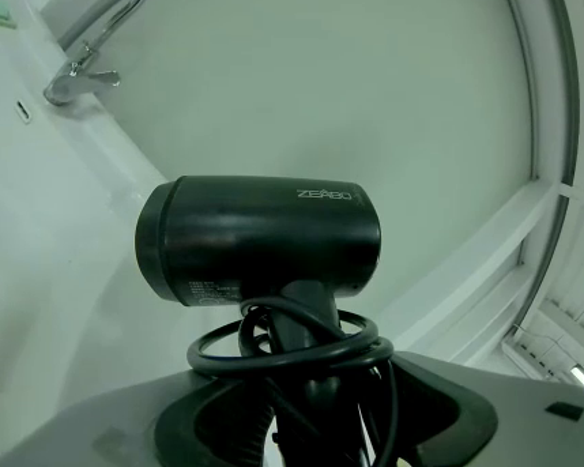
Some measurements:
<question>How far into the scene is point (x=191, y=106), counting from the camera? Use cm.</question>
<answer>Around 43.0 centimeters.</answer>
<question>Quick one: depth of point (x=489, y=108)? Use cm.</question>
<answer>57.3 centimeters from the camera.</answer>
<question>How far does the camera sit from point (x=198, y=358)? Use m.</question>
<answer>0.078 meters or so.</answer>
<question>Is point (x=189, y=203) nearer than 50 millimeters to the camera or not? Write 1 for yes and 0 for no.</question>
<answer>0</answer>
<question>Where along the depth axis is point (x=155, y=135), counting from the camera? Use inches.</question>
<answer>I'd estimate 17.1 inches.</answer>
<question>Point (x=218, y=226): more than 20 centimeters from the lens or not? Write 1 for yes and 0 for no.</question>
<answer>0</answer>
